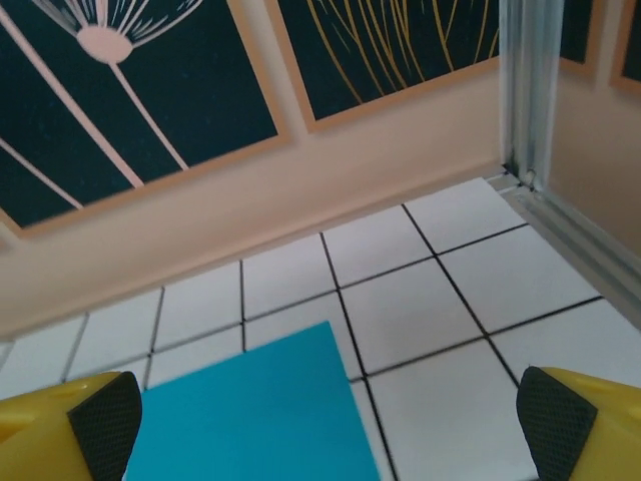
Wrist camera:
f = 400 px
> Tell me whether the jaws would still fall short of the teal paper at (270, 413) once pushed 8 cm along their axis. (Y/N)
Y
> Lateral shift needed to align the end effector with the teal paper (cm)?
left: 4.1 cm
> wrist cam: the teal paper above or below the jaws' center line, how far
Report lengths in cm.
down: 18.5 cm
